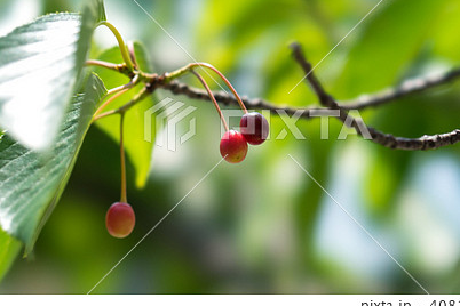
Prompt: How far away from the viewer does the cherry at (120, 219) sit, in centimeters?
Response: roughly 23.9cm

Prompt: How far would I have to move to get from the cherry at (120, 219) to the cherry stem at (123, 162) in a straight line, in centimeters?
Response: roughly 1.6cm

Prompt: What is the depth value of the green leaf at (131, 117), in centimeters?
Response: roughly 26.9cm

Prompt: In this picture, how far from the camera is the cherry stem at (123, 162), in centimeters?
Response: roughly 24.0cm

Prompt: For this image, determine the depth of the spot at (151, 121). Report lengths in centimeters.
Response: roughly 27.0cm

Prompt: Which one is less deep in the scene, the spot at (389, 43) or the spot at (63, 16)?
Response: the spot at (63, 16)

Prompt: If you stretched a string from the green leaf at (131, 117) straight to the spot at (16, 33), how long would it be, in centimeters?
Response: roughly 9.0cm

